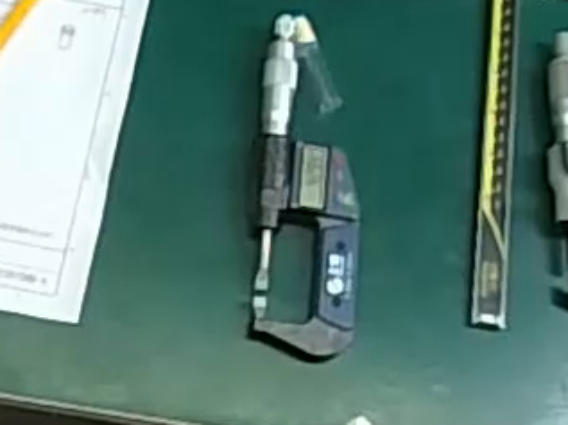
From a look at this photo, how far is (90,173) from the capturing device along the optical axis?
1.970 ft

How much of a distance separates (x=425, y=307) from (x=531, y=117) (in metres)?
0.12

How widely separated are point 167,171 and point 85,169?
44 millimetres

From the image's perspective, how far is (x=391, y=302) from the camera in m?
0.60

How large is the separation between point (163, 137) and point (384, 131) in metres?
0.12

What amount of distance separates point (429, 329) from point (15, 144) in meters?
0.23

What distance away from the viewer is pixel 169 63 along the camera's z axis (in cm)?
62.6

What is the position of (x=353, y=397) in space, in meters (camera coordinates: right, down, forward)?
(0.034, 0.091, 0.581)

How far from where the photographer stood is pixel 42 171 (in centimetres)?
59.8

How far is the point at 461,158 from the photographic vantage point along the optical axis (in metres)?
0.63

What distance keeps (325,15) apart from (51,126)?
0.17m

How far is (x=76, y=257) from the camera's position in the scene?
0.58 m

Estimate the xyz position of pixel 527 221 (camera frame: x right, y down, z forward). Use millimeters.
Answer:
(126, 4, 619)

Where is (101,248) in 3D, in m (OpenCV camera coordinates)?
(-0.094, 0.019, 0.588)

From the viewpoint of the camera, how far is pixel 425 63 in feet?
2.13

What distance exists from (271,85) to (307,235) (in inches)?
3.27

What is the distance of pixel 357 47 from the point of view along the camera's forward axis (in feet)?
2.14

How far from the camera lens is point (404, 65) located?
2.129 ft
